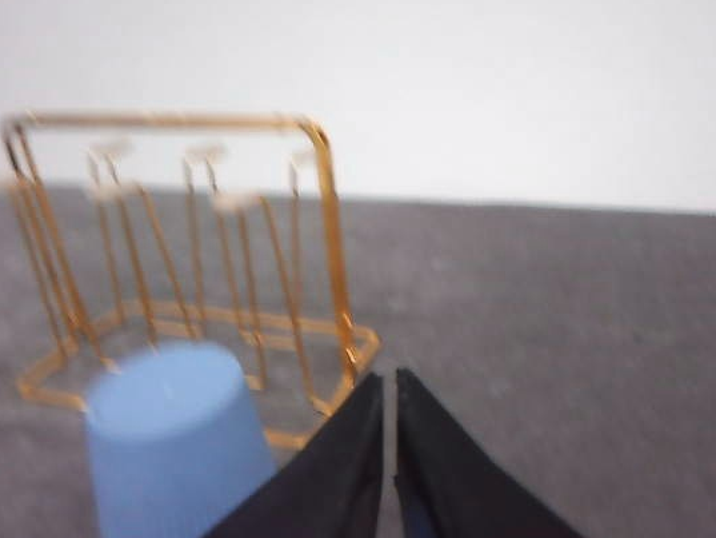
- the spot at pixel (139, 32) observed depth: 77.3 cm
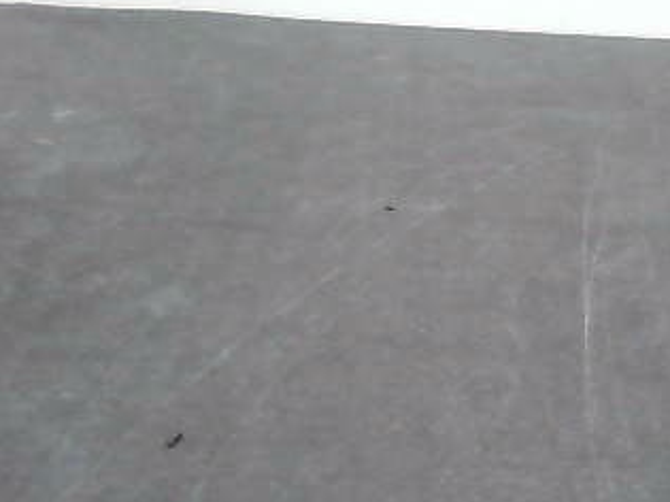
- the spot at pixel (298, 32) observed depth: 69.0 cm
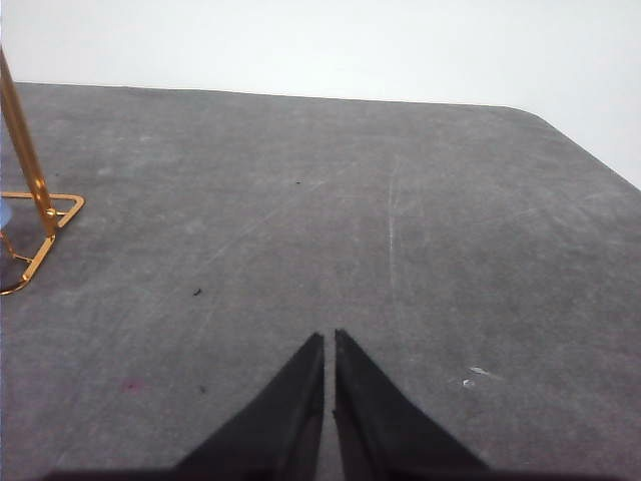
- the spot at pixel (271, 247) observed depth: 35.9 cm
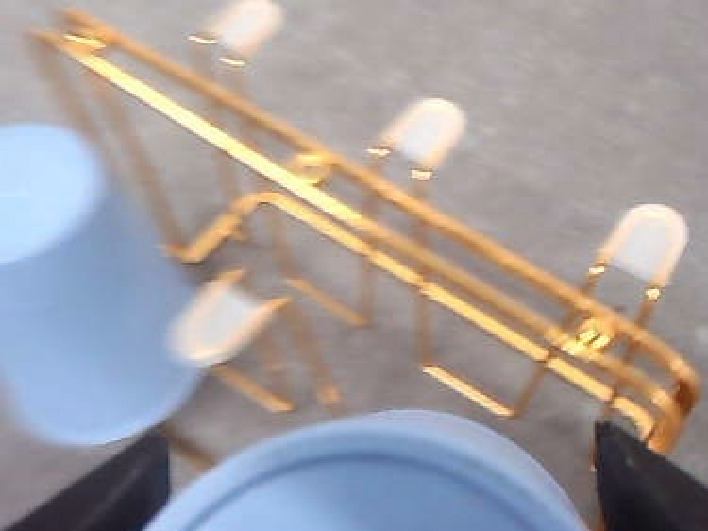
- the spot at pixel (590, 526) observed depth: 34.6 cm
